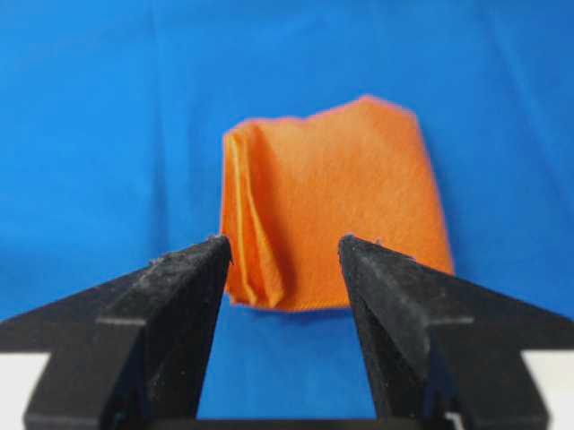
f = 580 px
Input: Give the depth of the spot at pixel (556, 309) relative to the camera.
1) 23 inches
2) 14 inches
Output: 2
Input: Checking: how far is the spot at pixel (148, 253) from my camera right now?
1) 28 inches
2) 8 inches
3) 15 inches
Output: 3
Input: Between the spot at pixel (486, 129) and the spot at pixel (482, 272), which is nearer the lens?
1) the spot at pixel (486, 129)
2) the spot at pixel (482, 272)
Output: 2
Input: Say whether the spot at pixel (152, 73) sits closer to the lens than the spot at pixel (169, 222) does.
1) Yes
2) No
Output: 2
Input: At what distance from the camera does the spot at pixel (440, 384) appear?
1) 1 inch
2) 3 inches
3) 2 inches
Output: 2
